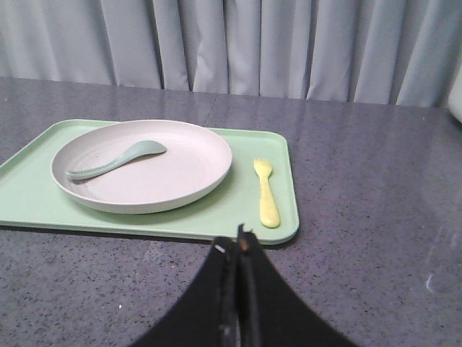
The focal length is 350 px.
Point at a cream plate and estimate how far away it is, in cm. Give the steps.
Location: (170, 180)
Endpoints: (51, 166), (229, 166)
Size in the image = 229 - 51 = 178 px
Actual size ≈ 21.6 cm
Distance = focal length × actual size / size in the image = 350 × 21.6 / 178 = 42.5 cm
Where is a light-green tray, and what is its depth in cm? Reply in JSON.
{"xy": [32, 202], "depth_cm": 41.8}
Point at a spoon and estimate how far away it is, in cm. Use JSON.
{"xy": [145, 147], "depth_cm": 50.8}
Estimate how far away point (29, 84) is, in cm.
80.9
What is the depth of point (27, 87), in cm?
79.4
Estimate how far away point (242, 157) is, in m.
0.53
